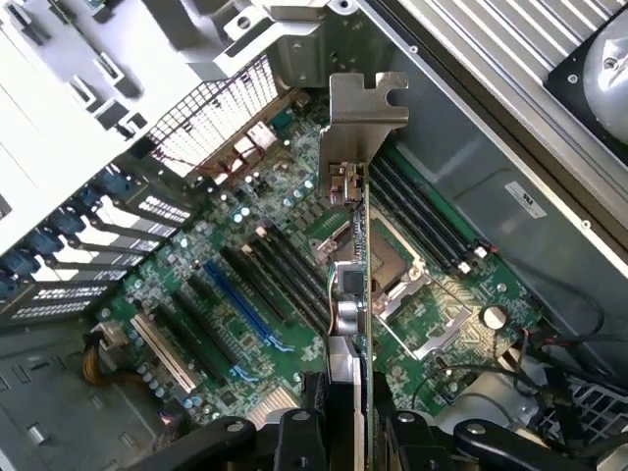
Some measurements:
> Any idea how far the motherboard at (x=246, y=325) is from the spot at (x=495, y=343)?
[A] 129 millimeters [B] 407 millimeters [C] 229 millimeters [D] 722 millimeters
C
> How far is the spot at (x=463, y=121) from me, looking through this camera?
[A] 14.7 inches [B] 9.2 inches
B
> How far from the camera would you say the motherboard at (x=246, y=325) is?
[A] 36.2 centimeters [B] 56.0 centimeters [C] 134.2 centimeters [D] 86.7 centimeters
A
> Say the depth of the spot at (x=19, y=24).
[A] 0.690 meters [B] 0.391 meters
B
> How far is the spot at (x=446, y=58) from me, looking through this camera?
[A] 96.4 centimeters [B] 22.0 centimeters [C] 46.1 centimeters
B
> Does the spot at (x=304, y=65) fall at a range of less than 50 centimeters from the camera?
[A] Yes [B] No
A
